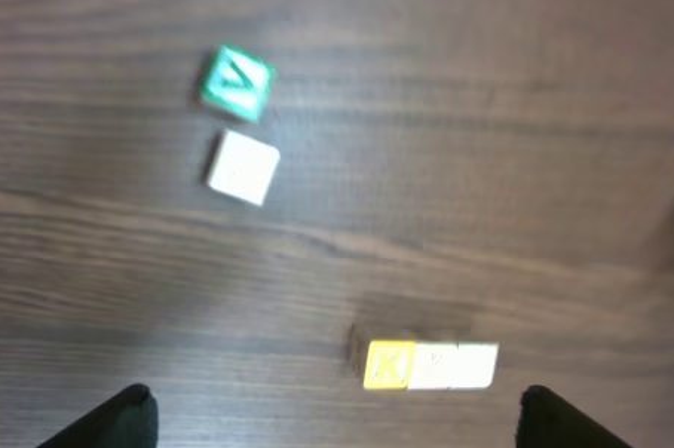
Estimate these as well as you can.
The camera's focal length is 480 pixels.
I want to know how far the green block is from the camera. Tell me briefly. 0.240m.
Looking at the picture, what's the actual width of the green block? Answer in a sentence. I'd put it at 0.031m.
